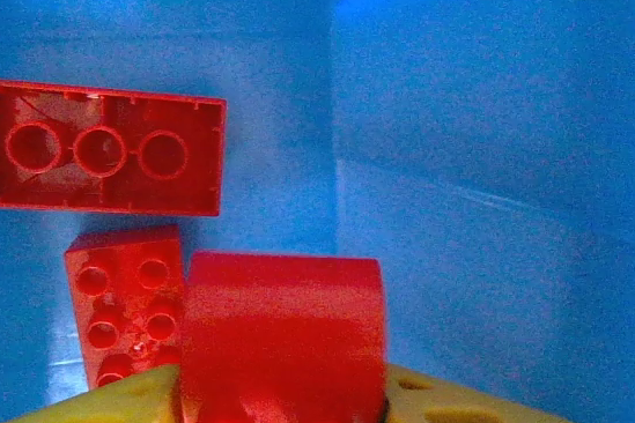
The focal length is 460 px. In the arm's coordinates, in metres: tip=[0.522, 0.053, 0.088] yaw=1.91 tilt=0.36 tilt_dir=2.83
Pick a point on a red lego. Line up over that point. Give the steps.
Red lego: pixel (283, 332)
Going straight down, the gripper lands at: (273, 389)
Gap right in the image: about -0.001 m
Gap up in the image: about 0.021 m
Image right, in the arm's axes = (cos(yaw), sin(yaw)) = (cos(1.91), sin(1.91)) = (-0.333, 0.943)
Image up, in the arm's axes = (-sin(yaw), cos(yaw)) = (-0.943, -0.333)
Move = gap right * image right + gap up * image up = -0.001 * (-0.333, 0.943) + 0.021 * (-0.943, -0.333) = (-0.019, -0.008) m
New position = tip + move = (0.522, 0.053) + (-0.019, -0.008) = (0.503, 0.045) m
Distance to move = sqrt((-0.019)^2 + (-0.008)^2) = 0.021 m
Lined up to begin with (within 0.02 m)? 0.021 >= 0.02, so no
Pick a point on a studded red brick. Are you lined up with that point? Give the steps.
Studded red brick: pixel (122, 297)
Going straight down, the gripper lands at: (273, 389)
Gap right in the image: about -0.033 m
Gap up in the image: about 0.005 m
Image right, in the arm's axes = (cos(yaw), sin(yaw)) = (cos(1.91), sin(1.91)) = (-0.333, 0.943)
Image up, in the arm's axes = (-sin(yaw), cos(yaw)) = (-0.943, -0.333)
Move = gap right * image right + gap up * image up = -0.033 * (-0.333, 0.943) + 0.005 * (-0.943, -0.333) = (0.006, -0.033) m
New position = tip + move = (0.522, 0.053) + (0.006, -0.033) = (0.528, 0.020) m
Distance to move = sqrt(0.006^2 + (-0.033)^2) = 0.034 m
Lined up (within 0.02 m)? 0.034 >= 0.02, so no
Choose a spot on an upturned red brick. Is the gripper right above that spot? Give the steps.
Upturned red brick: pixel (93, 147)
Going straight down, the gripper lands at: (273, 389)
Gap right in the image: about -0.038 m
Gap up in the image: about 0.049 m
Image right, in the arm's axes = (cos(yaw), sin(yaw)) = (cos(1.91), sin(1.91)) = (-0.333, 0.943)
Image up, in the arm's axes = (-sin(yaw), cos(yaw)) = (-0.943, -0.333)
Move = gap right * image right + gap up * image up = -0.038 * (-0.333, 0.943) + 0.049 * (-0.943, -0.333) = (-0.034, -0.052) m
New position = tip + move = (0.522, 0.053) + (-0.034, -0.052) = (0.488, 0.001) m
Distance to move = sqrt((-0.034)^2 + (-0.052)^2) = 0.062 m
Lined up (within 0.02 m)? 0.062 >= 0.02, so no
